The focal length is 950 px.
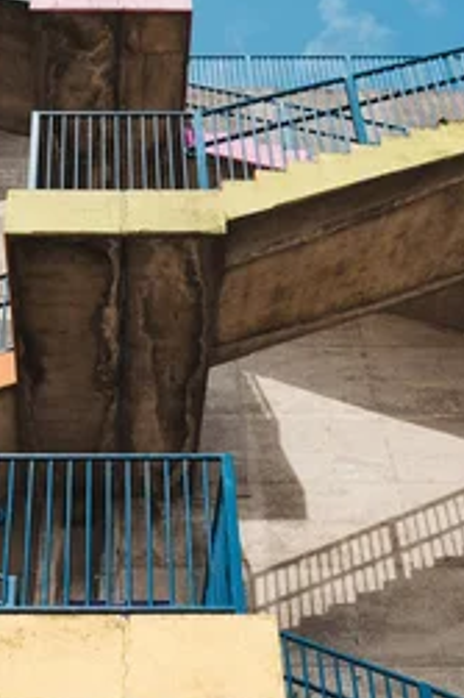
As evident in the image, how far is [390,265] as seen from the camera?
357 inches

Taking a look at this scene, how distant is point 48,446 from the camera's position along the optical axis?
28.6 ft

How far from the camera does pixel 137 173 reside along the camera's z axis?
969 centimetres

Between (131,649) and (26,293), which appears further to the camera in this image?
(26,293)

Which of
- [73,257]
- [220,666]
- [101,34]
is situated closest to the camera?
[220,666]

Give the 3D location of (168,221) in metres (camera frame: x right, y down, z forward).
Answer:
(-0.52, -0.97, 7.81)

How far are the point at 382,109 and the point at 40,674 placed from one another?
11.2 m

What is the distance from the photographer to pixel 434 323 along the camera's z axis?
39.5 feet

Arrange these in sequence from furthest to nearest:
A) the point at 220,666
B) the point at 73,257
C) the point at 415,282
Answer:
the point at 415,282, the point at 73,257, the point at 220,666

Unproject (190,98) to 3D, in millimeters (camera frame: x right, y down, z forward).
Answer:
(-591, -3168, 13259)

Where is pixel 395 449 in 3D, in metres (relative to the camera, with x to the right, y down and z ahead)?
(1.75, 1.10, 10.52)

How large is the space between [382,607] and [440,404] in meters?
2.87

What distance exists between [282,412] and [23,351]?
3.51 m

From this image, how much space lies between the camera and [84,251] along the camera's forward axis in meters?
7.74

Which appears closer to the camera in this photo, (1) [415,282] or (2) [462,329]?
(1) [415,282]

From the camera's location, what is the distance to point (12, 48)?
1136 centimetres

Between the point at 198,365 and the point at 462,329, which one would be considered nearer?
the point at 198,365

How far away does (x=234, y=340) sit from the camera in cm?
868

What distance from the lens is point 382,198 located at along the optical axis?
8522mm

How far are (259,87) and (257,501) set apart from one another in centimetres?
620

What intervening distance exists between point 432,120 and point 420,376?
4895 mm

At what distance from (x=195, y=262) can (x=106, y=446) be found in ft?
6.55

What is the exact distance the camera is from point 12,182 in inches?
533
